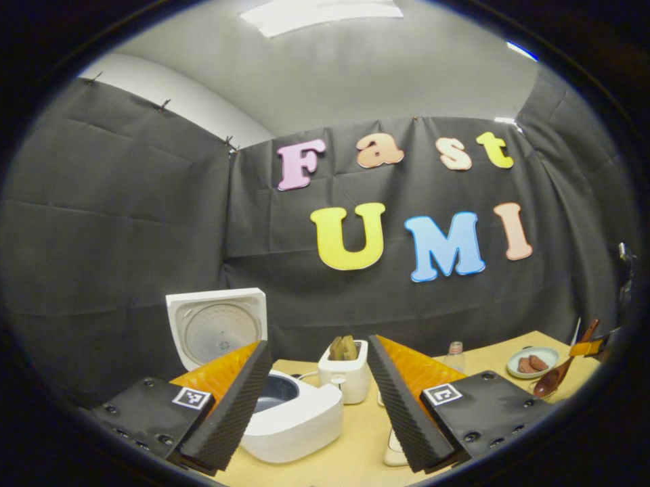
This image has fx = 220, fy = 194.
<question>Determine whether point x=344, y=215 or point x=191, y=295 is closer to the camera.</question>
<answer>point x=191, y=295</answer>
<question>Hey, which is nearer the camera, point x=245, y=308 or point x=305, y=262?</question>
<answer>point x=245, y=308</answer>
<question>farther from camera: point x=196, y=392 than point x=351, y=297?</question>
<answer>nope</answer>
